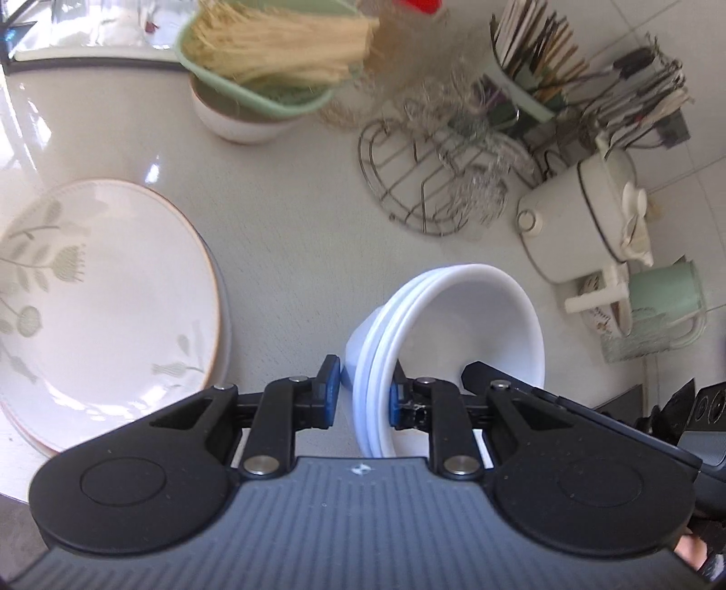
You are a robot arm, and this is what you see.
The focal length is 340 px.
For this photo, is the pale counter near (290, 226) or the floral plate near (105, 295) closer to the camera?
the floral plate
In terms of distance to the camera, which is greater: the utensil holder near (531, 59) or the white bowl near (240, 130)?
the utensil holder
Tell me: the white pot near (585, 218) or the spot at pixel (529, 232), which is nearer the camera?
the white pot near (585, 218)
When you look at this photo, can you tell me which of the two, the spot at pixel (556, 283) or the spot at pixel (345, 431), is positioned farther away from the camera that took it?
the spot at pixel (556, 283)
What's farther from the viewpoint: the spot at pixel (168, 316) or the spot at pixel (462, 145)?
the spot at pixel (462, 145)
